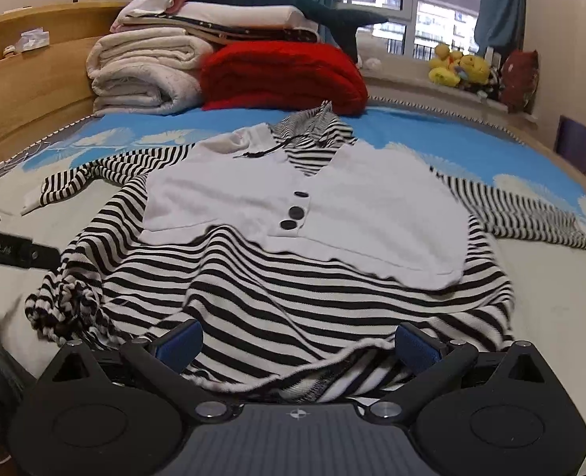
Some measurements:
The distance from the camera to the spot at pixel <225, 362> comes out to 194 mm.
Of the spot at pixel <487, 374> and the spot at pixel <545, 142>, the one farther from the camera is the spot at pixel <545, 142>.
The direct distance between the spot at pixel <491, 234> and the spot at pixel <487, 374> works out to 389 mm.
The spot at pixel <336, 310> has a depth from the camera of 252 mm.
